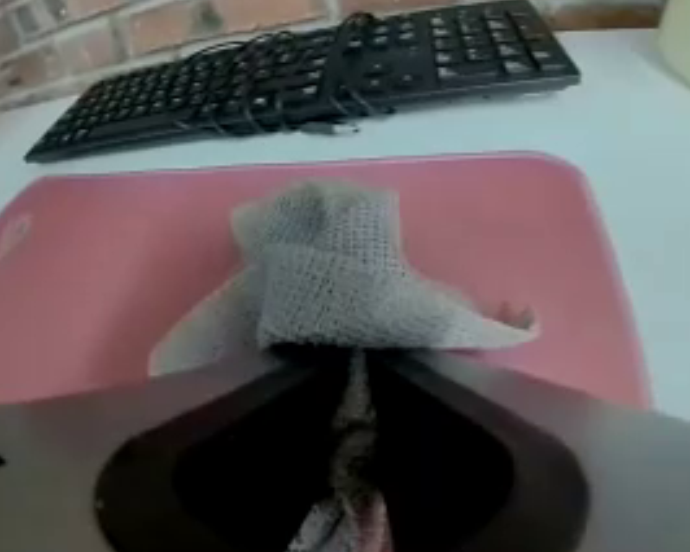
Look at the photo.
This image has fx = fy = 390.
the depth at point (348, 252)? 11.3 cm
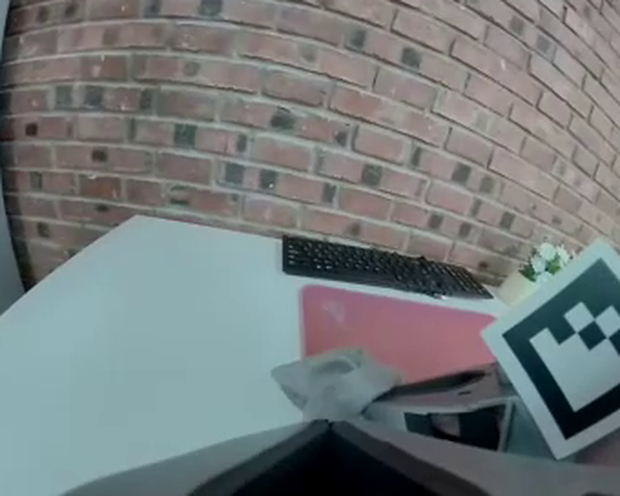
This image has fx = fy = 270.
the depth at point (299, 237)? 52.4 cm
